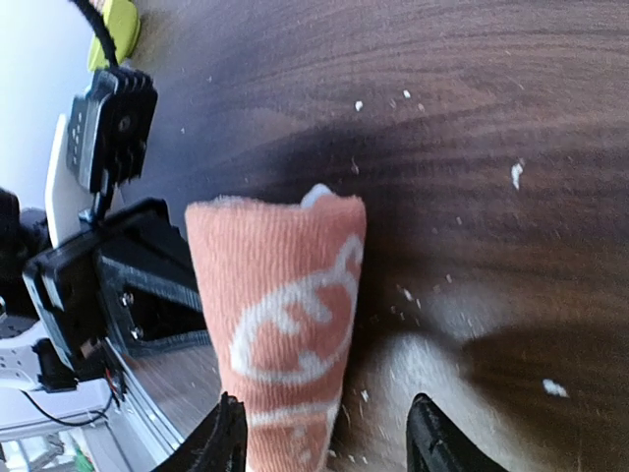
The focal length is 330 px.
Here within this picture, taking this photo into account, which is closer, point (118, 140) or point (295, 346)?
point (295, 346)

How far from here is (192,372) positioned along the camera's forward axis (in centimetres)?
24.0

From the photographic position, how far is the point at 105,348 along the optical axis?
0.452m

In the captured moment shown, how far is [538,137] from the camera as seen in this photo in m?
0.082

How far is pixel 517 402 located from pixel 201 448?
96 millimetres

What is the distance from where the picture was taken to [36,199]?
0.514m

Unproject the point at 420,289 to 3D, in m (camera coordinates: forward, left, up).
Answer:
(0.112, -0.035, -0.019)

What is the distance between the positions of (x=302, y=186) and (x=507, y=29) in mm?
106

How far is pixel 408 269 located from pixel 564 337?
59 mm

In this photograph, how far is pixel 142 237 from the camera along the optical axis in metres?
0.147

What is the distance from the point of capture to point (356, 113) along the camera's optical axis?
0.127m

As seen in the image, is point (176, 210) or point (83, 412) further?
point (83, 412)

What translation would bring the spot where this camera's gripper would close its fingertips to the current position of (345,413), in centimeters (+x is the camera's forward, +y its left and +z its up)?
(4.4, -1.0, -2.7)

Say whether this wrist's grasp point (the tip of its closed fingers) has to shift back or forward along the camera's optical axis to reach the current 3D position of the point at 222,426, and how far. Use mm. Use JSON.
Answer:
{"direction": "back", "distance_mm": 18}

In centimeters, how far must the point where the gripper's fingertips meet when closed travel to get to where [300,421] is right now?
2.0

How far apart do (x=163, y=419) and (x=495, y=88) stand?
41.5cm

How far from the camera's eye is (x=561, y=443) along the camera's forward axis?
0.075 m

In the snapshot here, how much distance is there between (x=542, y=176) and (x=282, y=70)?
12.9cm

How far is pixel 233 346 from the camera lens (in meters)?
0.097

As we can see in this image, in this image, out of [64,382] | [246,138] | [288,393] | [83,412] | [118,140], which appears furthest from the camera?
[83,412]

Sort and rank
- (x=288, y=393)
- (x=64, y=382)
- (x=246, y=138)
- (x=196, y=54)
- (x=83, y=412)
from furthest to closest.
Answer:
(x=83, y=412) > (x=64, y=382) > (x=196, y=54) > (x=246, y=138) > (x=288, y=393)

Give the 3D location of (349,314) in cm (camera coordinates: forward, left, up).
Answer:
(10.8, -1.0, -2.7)

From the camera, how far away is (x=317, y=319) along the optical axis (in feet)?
0.320

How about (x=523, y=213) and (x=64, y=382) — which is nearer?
(x=523, y=213)

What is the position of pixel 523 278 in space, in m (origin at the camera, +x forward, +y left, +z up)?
(0.088, -0.062, -0.014)

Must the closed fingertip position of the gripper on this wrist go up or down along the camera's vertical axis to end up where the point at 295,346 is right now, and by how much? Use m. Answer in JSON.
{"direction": "up", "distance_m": 0.020}

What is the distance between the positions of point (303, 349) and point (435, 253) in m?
0.054
